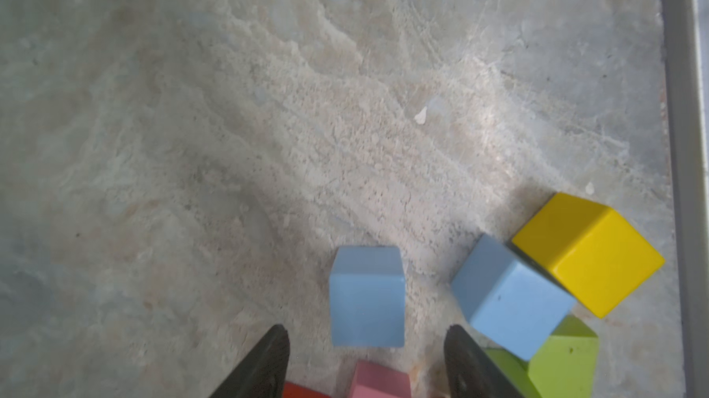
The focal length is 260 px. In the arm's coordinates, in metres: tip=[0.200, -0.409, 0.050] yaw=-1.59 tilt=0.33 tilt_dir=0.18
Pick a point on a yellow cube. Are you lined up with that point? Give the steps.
Yellow cube: at (585, 251)
Where the gripper would land: (368, 321)
Error right in the image ≈ 0.077 m
Error up in the image ≈ 0.027 m
Image right, in the arm's axes = (cos(yaw), sin(yaw)) = (cos(-1.59), sin(-1.59)) = (-0.019, -1.000)
Image up, in the arm's axes = (-sin(yaw), cos(yaw)) = (1.000, -0.019)
Move = error right × image right + error up × image up = 0.077 × (-0.019, -1.000) + 0.027 × (1.000, -0.019) = (0.026, -0.078) m
Target = tip + move = (0.200, -0.409) + (0.026, -0.078) = (0.226, -0.487) m
Distance to move = √(0.026² + (-0.078)²) = 0.082 m
Lined up (within 0.02 m)? 0.082 ≥ 0.02, so no
